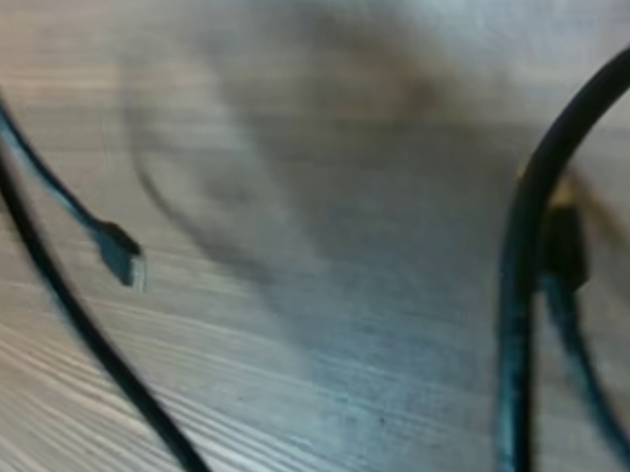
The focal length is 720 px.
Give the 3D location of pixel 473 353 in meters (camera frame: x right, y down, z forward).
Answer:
(0.046, 0.034, 0.206)

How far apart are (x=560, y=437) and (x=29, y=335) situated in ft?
0.908

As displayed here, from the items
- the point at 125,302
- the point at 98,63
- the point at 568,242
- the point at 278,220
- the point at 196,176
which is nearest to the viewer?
the point at 568,242

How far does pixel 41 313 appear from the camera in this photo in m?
0.357

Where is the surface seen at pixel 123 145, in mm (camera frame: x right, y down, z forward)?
(-76, -36, 286)

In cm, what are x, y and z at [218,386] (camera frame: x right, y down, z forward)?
(-3.8, 6.0, 28.1)

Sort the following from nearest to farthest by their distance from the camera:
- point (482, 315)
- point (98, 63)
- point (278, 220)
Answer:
point (482, 315)
point (278, 220)
point (98, 63)

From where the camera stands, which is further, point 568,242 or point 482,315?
point 482,315

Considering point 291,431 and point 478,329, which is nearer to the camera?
point 478,329

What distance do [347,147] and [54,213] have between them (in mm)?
168

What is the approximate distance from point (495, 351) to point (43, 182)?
0.223 m

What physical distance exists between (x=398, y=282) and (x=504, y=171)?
1.90 inches

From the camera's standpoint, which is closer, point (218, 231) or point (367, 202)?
point (367, 202)

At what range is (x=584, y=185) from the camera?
17.8cm

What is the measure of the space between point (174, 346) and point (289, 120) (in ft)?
0.376

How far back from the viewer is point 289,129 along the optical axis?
23.2cm

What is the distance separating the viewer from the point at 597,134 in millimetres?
174

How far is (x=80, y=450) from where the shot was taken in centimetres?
36.2

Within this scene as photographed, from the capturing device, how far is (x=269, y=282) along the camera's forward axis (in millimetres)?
252

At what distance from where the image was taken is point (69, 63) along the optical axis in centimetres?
29.6

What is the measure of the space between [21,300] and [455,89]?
264mm

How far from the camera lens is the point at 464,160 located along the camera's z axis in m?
0.196

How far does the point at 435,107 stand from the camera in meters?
0.199
